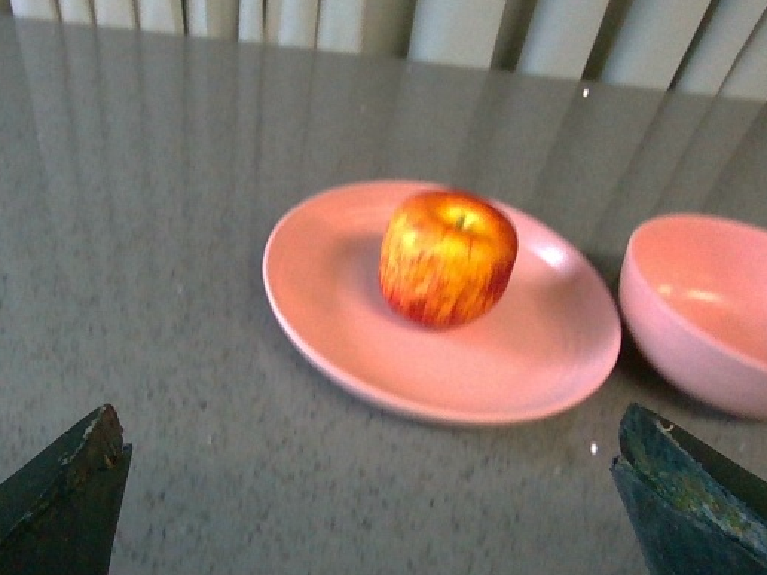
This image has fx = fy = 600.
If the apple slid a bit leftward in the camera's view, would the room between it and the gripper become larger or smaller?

Smaller

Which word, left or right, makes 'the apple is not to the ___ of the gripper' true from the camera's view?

Left

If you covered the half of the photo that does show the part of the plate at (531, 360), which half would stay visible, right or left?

Left

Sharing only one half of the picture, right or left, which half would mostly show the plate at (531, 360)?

Right

